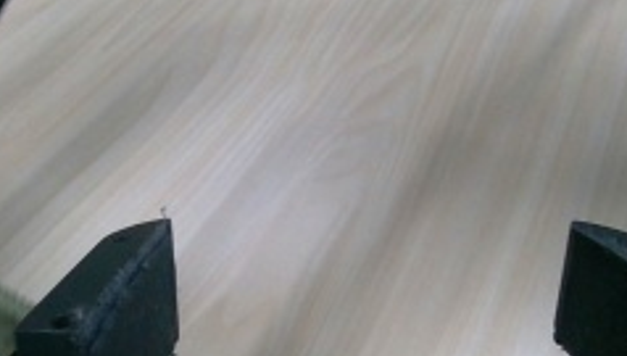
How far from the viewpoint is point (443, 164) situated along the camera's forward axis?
0.344m

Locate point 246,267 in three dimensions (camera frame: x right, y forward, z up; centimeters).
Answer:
(-3.4, 29.0, -4.6)

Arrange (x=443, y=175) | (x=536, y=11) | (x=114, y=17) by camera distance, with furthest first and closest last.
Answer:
(x=536, y=11), (x=114, y=17), (x=443, y=175)

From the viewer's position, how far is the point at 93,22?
0.397 metres

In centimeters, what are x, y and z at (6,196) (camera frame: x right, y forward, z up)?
(-16.4, 30.4, -1.0)

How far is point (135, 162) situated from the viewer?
12.82 inches

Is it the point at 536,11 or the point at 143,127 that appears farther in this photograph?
the point at 536,11

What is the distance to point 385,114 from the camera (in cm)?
36.6

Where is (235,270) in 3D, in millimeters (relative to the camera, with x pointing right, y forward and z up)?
(-40, 289, -47)

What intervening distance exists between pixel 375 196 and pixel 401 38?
0.145 metres

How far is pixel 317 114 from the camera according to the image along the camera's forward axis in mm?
361

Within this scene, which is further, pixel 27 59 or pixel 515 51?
pixel 515 51

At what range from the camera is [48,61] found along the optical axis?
370 millimetres

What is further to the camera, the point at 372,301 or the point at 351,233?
the point at 351,233

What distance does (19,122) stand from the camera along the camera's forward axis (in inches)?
13.25

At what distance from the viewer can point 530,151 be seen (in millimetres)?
357

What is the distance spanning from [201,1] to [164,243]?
0.363 metres

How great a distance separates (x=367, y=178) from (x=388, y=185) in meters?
0.013

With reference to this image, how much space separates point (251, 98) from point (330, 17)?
0.337 feet

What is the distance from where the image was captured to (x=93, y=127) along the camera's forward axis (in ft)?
1.114

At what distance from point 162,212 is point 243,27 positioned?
0.533 feet

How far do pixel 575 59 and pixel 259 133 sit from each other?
240 mm

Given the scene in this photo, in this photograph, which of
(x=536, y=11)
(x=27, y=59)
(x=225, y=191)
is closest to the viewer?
(x=225, y=191)
